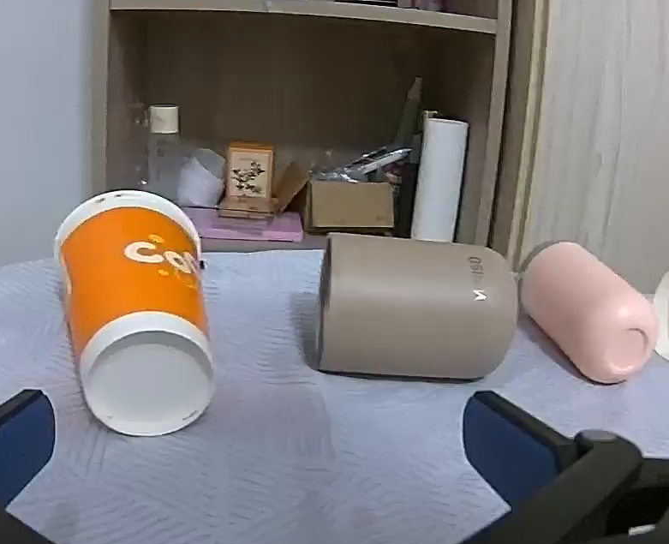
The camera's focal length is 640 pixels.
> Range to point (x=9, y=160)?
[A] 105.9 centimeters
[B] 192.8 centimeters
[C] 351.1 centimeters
A
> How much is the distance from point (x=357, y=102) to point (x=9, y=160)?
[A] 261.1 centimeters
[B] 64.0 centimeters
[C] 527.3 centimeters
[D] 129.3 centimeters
B
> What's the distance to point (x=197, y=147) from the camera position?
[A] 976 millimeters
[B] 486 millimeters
A
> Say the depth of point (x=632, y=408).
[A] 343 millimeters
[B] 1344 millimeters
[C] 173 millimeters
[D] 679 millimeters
A
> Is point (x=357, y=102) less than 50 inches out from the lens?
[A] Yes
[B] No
A
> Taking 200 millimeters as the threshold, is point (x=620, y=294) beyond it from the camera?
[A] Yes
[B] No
A
